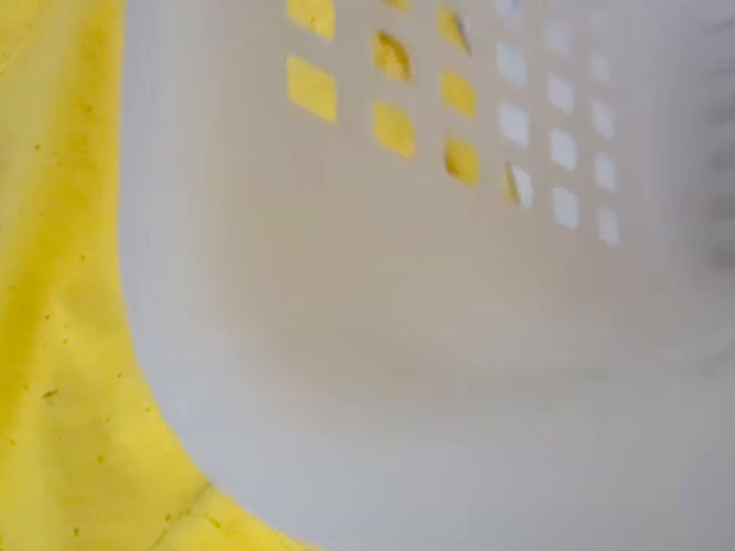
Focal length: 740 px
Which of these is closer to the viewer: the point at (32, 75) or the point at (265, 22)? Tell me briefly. The point at (265, 22), I think.
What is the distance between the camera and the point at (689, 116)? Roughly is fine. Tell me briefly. 6 inches from the camera.
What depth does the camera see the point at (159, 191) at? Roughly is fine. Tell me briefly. Estimated at 3 inches.
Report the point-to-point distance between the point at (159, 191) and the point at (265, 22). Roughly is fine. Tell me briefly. ~1 inch
